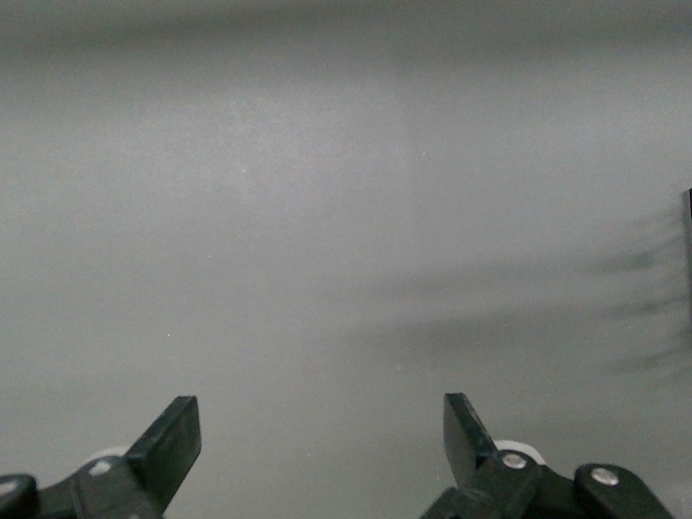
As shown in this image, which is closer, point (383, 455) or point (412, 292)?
point (412, 292)

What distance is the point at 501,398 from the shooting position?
0.59 metres

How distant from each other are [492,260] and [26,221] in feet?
2.04

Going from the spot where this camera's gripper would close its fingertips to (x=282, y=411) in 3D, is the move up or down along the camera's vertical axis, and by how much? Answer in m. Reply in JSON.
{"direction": "down", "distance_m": 0.148}

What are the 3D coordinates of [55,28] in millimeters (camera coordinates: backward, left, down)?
(-510, 360, -289)

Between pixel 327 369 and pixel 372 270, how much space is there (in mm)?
153

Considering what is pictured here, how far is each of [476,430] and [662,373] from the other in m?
0.63

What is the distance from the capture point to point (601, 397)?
594 millimetres

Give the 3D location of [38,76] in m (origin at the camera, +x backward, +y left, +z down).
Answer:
(-0.519, 0.388, -0.235)

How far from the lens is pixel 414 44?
51.5cm

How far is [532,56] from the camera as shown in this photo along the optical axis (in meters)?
0.52

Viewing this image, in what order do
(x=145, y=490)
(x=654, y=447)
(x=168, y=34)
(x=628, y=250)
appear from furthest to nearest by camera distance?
(x=654, y=447) > (x=628, y=250) > (x=168, y=34) > (x=145, y=490)

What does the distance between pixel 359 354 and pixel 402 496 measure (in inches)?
9.23

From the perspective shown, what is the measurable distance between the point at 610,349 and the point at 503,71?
40.5 cm

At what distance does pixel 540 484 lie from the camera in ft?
0.32

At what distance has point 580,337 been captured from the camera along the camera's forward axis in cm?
58.0

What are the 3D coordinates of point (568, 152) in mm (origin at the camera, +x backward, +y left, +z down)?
(-537, -282, -143)

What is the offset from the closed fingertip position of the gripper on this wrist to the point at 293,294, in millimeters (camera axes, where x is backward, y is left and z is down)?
(-403, 65, -21)

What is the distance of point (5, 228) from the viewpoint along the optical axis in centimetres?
55.1

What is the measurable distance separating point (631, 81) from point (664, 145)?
93 mm

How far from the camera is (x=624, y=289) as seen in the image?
0.57 metres

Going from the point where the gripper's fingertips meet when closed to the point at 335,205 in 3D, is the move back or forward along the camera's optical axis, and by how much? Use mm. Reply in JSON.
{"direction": "forward", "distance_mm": 383}

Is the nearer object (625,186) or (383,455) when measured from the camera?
(625,186)

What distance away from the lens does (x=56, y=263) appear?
559mm

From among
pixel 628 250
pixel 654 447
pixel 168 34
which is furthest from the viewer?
pixel 654 447

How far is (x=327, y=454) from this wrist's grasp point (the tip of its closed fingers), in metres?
0.49

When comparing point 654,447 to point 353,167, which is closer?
point 353,167
